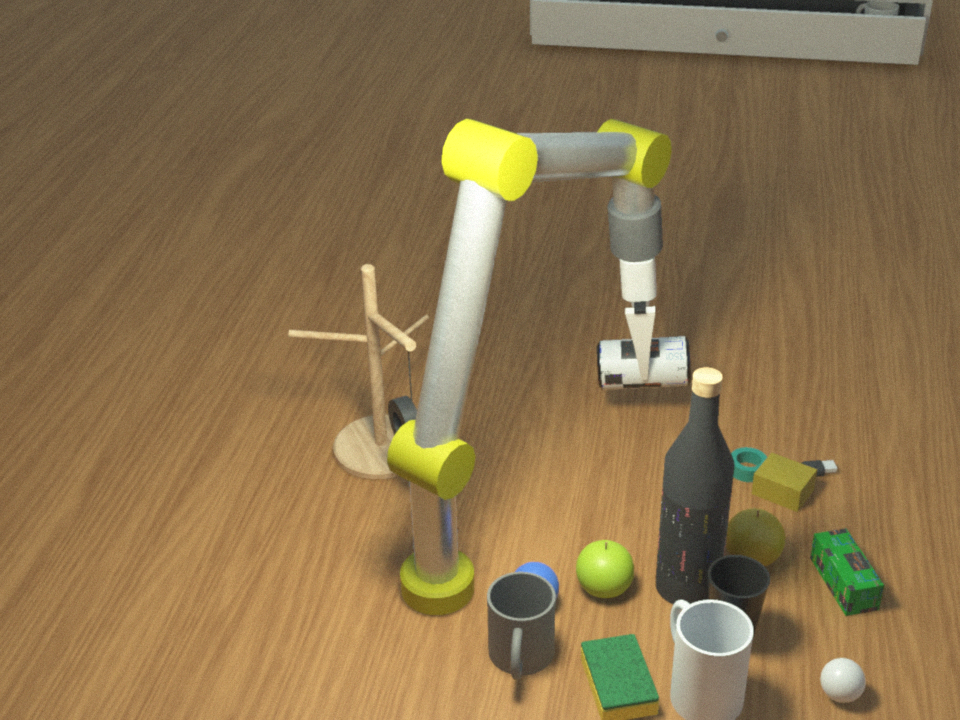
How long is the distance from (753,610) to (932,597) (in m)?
0.252

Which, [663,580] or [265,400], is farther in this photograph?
[265,400]

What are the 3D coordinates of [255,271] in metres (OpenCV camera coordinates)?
(-0.367, -0.145, 2.171)

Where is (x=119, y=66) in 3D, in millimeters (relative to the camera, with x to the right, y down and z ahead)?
(-787, -641, 2904)

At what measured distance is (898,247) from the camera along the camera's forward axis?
219.4cm

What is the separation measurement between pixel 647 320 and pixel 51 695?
827 millimetres

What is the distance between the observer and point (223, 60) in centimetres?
292.1

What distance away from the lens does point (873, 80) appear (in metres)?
2.761

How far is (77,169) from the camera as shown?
2.492 metres

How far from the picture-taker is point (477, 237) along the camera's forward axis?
1339mm

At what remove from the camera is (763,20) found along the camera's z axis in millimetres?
2799

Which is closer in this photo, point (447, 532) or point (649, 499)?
point (447, 532)

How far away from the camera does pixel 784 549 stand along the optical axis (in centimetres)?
160.6

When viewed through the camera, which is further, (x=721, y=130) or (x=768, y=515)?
(x=721, y=130)

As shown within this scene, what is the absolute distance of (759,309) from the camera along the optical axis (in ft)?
6.716

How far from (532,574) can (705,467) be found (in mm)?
223

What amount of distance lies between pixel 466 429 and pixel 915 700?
0.681m
